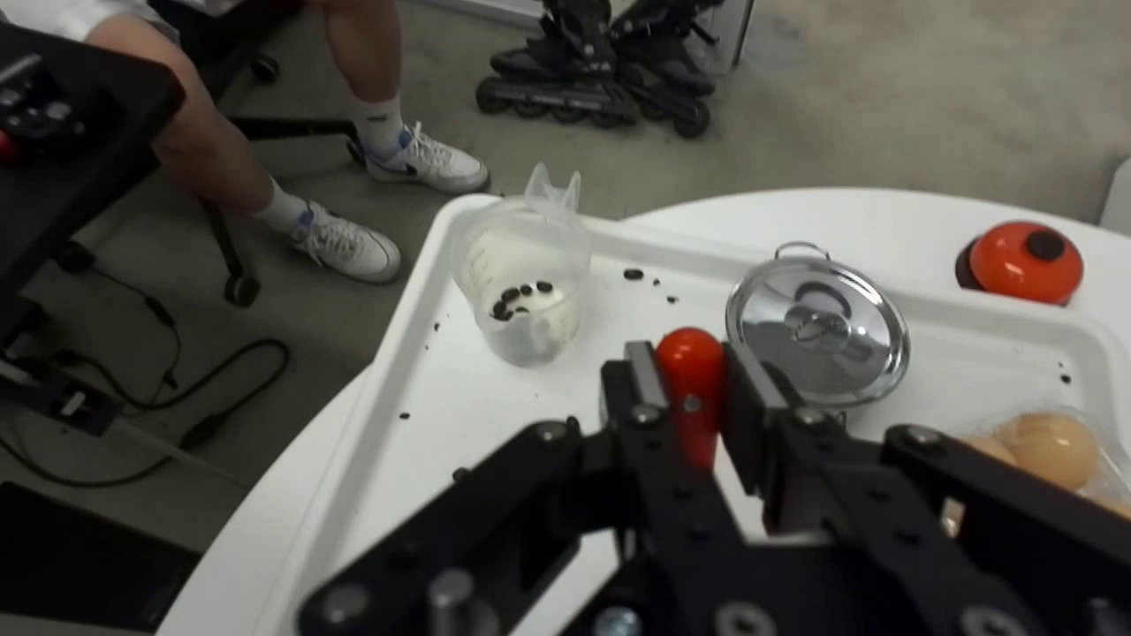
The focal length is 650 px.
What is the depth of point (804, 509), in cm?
11.2
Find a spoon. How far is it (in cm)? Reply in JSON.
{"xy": [691, 353], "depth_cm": 16.0}
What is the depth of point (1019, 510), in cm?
10.3
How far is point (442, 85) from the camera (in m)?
1.600
